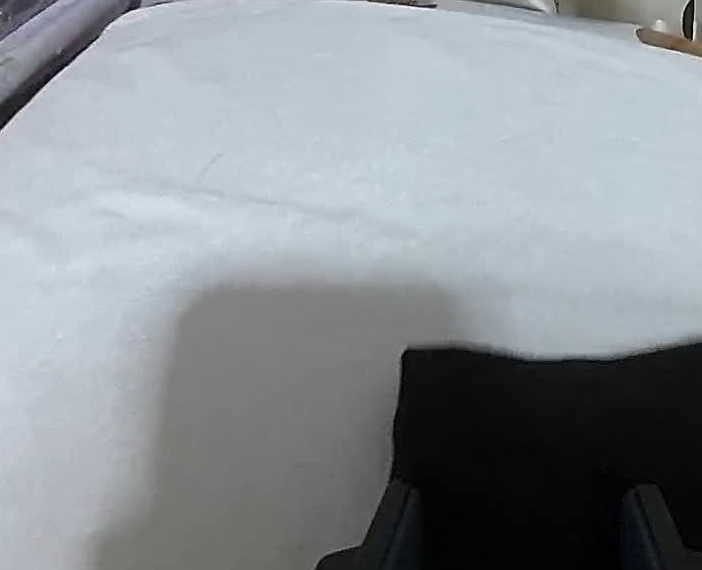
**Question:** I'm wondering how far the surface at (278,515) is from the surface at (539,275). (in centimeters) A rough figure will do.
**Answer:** Straight line: 11 centimeters.

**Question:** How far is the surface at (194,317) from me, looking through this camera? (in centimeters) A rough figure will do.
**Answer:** Somewhere near 17 centimeters.

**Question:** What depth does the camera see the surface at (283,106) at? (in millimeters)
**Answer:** Maybe 258 millimeters.

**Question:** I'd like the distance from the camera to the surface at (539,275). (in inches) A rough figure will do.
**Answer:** Around 7 inches.

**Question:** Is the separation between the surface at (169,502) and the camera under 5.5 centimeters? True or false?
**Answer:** False

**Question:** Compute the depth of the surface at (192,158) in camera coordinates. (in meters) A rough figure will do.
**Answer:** That's 0.23 meters.

